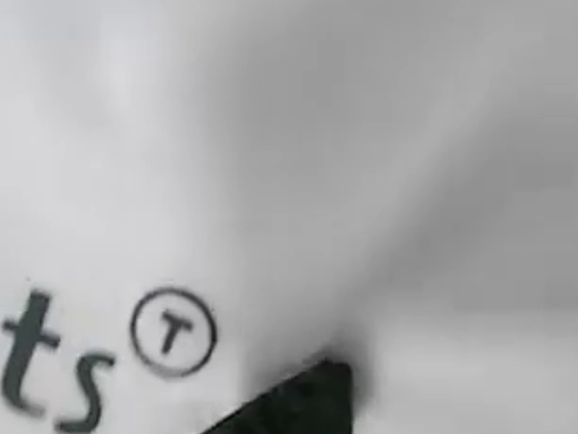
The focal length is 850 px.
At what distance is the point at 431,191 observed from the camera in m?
0.12

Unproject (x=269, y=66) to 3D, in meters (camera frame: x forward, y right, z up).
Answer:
(0.111, -0.002, 0.019)

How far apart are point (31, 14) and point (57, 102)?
0.01 m

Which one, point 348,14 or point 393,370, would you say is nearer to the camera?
point 348,14

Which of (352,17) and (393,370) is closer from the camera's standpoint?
(352,17)

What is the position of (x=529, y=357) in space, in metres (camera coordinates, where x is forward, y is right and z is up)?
(0.123, 0.036, -0.021)

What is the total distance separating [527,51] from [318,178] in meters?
0.03

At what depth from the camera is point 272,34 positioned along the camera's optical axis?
0.11 metres

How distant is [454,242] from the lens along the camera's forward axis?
118mm

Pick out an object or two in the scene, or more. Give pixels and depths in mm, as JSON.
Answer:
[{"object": "rumpled white shirt", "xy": [507, 176], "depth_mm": 113}]

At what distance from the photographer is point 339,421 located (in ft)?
0.40

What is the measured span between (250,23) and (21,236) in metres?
0.05

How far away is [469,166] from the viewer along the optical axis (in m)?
0.11

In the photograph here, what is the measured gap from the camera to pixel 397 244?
4.69 inches

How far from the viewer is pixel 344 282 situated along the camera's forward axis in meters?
0.12

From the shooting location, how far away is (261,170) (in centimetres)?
11.8

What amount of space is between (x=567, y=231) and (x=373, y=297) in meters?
0.03
